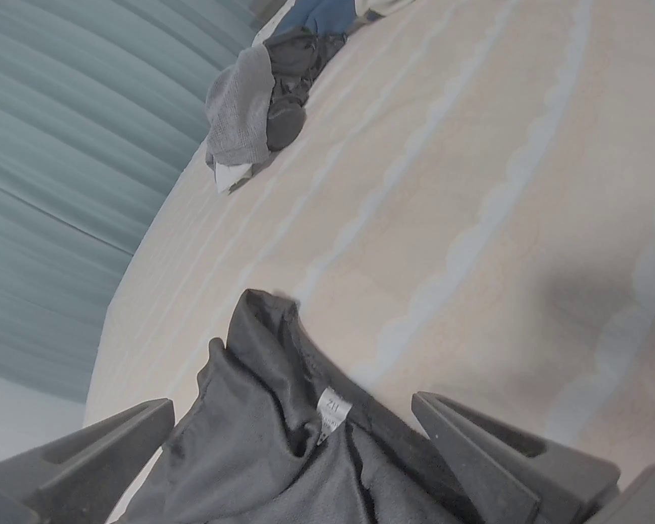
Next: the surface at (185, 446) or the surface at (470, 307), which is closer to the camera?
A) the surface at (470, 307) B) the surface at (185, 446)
A
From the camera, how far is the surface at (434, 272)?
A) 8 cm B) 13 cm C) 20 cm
B
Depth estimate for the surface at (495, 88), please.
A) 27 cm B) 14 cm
B
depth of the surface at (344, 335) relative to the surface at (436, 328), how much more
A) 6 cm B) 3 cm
B
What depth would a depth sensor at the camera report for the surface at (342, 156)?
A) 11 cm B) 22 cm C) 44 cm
B
